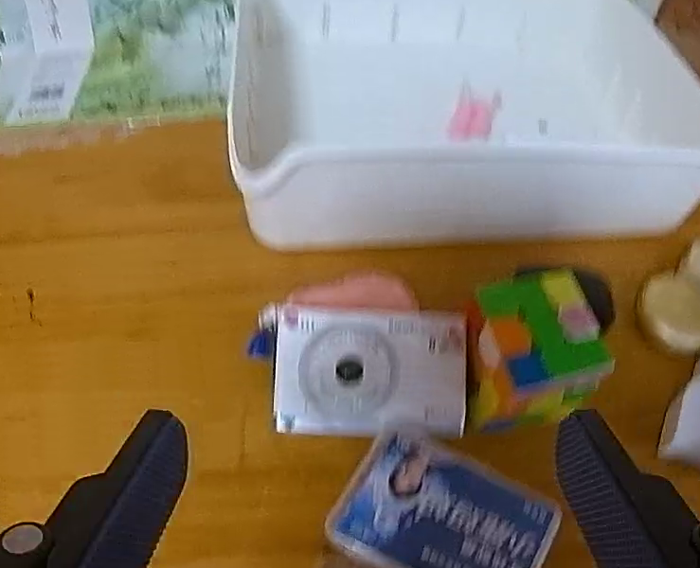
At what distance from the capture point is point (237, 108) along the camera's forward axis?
282 millimetres

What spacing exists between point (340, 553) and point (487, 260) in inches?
7.36

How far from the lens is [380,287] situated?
30.2 centimetres

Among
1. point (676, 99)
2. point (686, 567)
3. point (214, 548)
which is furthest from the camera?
point (676, 99)

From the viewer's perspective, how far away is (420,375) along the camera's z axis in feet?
0.856

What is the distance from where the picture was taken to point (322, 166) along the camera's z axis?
269 mm

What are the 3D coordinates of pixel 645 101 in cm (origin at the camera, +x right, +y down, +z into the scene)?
(22.8, -14.0, 39.1)

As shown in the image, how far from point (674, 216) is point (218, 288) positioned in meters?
0.295

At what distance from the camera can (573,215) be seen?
328 millimetres

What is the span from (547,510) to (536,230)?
0.578 ft

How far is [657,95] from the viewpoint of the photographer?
0.373m

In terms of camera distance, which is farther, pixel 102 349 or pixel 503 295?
pixel 102 349

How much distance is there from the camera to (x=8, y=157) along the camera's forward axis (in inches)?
14.23

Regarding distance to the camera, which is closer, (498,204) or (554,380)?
(554,380)

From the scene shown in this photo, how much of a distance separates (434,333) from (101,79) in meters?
0.335

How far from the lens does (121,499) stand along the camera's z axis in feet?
0.271

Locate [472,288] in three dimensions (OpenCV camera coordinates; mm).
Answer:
(69, 3, 326)

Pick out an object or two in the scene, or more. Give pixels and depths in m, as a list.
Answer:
- white bin (488, 202): 0.310 m
- colourful puzzle cube (540, 363): 0.241 m
- blue-labelled case (445, 523): 0.218 m
- gold-lidded tin (677, 310): 0.308 m
